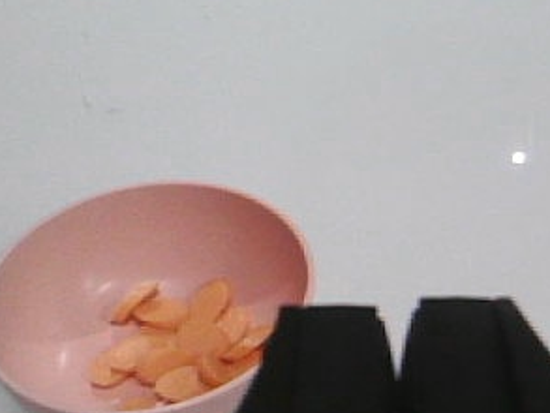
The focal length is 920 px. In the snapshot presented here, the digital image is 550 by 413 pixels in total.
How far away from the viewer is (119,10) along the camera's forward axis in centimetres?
70.6

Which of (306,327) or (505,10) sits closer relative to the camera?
(306,327)

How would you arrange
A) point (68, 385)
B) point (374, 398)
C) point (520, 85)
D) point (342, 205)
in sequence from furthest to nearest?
point (520, 85)
point (342, 205)
point (68, 385)
point (374, 398)

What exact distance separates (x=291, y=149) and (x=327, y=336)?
1.494 ft

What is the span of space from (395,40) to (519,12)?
0.107m

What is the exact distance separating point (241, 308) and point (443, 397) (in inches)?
13.68

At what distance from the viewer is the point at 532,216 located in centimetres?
50.4

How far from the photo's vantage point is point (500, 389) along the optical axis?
0.098 m

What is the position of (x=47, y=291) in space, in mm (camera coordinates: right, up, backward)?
(-99, -37, -430)

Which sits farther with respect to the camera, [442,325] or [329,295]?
[329,295]

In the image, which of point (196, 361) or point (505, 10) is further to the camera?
point (505, 10)

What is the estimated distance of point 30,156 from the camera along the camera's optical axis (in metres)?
0.565

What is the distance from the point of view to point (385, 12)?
691 millimetres

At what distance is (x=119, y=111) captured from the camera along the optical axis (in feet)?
1.966

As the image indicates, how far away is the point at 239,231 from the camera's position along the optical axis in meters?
0.443

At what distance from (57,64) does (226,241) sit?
26.1 cm

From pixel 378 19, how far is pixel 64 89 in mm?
232

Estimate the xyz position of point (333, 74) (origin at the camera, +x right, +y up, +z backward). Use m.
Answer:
(0.039, 0.090, -0.625)

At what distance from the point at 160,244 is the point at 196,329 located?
4.7 cm

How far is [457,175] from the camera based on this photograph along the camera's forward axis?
53.4 centimetres

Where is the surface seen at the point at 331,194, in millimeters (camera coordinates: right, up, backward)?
(32, 7, -525)

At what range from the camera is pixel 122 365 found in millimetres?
418

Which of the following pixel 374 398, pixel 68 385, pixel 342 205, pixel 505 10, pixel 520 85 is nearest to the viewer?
pixel 374 398
